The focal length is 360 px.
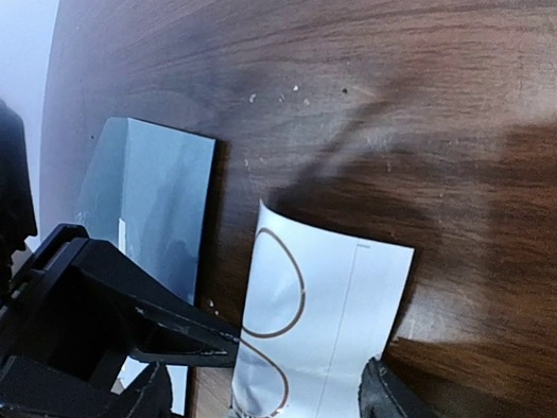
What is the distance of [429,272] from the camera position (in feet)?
0.279

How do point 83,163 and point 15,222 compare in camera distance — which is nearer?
point 15,222

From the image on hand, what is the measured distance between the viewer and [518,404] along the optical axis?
0.216ft

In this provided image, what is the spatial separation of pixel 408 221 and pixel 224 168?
3.20 inches

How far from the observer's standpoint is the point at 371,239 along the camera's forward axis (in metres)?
0.097

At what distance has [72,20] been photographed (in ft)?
1.313

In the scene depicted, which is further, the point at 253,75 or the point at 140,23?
the point at 140,23

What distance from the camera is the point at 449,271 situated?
81 millimetres

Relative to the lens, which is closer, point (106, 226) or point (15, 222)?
point (15, 222)

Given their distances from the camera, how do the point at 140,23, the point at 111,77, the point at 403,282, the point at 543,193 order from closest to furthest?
1. the point at 543,193
2. the point at 403,282
3. the point at 140,23
4. the point at 111,77

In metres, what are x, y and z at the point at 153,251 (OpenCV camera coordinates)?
(-0.069, 0.024, 0.189)

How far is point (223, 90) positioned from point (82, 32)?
0.334 meters

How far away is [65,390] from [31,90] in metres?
0.737

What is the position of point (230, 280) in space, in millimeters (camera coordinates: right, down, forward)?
(-19, 29, 144)

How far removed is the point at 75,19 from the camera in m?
0.382

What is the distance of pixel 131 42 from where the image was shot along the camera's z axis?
0.222m

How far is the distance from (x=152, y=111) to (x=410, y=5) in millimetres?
156

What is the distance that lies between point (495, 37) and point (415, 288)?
0.215 feet

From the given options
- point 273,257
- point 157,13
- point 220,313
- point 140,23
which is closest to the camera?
point 273,257

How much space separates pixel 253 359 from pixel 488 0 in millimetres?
129

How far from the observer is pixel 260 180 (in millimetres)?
129

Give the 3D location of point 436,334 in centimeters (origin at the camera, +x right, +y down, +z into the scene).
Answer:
(4.1, 3.3, 8.3)

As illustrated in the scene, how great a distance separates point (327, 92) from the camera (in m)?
0.106
